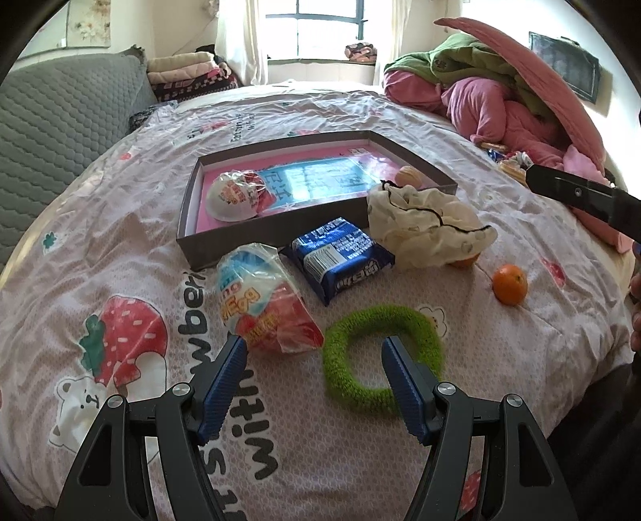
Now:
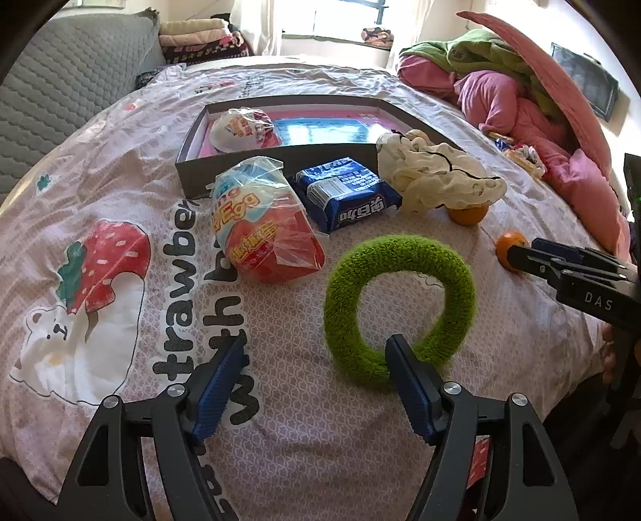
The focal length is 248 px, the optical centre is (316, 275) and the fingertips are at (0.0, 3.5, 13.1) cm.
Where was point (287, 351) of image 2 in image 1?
[300, 415]
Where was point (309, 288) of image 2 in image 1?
[314, 357]
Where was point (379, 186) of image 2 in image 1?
[372, 250]
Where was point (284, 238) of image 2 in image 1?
[285, 327]
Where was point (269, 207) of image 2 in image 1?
[269, 300]
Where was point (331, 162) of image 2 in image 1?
[324, 226]
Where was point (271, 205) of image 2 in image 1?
[270, 298]
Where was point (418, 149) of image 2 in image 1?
[408, 203]
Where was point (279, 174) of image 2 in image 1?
[274, 264]
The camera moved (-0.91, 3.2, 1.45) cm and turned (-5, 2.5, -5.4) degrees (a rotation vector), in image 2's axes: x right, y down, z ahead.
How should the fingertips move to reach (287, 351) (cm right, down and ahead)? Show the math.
Same point in image 1: (300, 415)
Lens distortion: too large to triangulate
Depth by eye ~ 11.9 cm
Right of the camera ~ -1.5 cm
Down from the camera ~ 3.8 cm
From the fingertips = (right, down, depth) - fingertips = (-1.5, 3.8, 11.9) - (0.0, 3.5, 13.1) = (-1.5, 0.3, -1.2) cm
Between the fingers? yes
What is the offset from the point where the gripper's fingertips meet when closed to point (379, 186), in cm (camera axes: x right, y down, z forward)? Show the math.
Same point in image 1: (372, 250)
Lens distortion: too large to triangulate
Depth by eye ~ 16.3 cm
Right of the camera ~ 4.4 cm
Down from the camera ~ -6.3 cm
From the fingertips = (right, down, depth) - fingertips = (4.4, -6.3, 16.3) - (0.0, 3.5, 13.1) = (4.4, -9.8, 3.2) cm
Between the fingers? no
